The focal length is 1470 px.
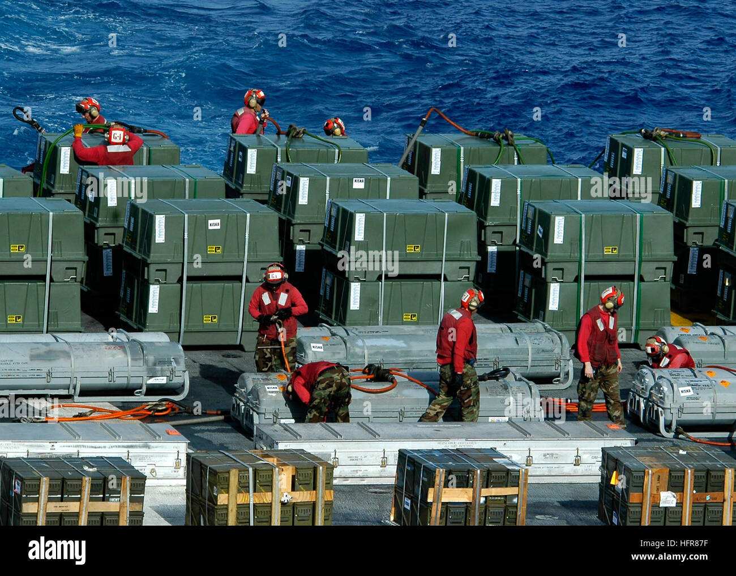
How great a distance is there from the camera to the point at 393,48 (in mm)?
59688

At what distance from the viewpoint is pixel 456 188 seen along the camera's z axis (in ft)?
88.1

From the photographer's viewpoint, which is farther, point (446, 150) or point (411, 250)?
point (446, 150)

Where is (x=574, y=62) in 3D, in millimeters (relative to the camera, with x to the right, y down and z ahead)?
(7762, -8462, 55156)

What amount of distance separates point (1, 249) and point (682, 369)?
32.6ft

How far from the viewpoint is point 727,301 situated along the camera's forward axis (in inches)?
936

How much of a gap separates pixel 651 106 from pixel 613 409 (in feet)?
109

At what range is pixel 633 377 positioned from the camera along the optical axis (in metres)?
21.9

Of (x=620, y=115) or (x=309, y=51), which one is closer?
(x=620, y=115)

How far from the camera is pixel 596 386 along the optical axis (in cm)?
1983

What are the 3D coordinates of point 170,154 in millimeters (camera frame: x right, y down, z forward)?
(-3536, -2393, 26281)

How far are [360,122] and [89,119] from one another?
25.6 metres

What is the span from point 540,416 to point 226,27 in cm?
4378

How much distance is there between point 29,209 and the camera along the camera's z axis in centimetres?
2183

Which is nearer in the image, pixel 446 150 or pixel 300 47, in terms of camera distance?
pixel 446 150

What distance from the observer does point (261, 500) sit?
1466 cm

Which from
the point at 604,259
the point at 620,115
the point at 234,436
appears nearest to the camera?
the point at 234,436

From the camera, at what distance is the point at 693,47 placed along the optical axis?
57156 mm

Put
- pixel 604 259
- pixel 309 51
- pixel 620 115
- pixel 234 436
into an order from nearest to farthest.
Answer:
pixel 234 436, pixel 604 259, pixel 620 115, pixel 309 51

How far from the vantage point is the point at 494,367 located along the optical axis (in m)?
21.0

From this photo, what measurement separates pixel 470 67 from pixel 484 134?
29.8 m

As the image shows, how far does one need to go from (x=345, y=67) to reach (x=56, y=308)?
37.4m

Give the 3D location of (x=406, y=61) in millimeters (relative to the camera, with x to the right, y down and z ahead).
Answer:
(1507, -8921, 58000)
